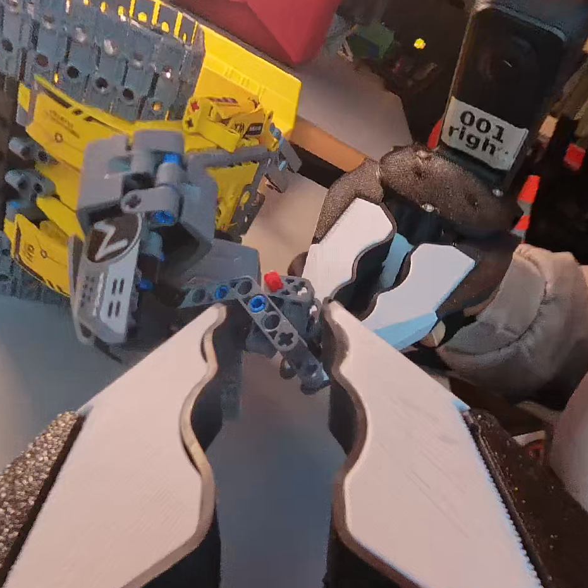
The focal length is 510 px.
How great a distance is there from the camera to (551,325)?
1.193 ft

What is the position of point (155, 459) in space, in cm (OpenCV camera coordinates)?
(-2.3, 2.8, 8.1)

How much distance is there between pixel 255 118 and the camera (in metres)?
0.281

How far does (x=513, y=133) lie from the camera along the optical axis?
249mm

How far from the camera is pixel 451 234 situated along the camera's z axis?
0.252 m

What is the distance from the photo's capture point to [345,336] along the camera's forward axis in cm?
12.0

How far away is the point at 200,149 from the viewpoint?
242 mm

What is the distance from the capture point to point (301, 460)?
0.273 metres

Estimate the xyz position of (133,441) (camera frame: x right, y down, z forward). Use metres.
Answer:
(-0.028, 0.026, 0.085)

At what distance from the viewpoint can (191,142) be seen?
24.8 cm

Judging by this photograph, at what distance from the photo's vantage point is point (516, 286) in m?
0.355

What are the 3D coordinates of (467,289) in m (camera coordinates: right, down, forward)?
(0.076, 0.000, 0.225)
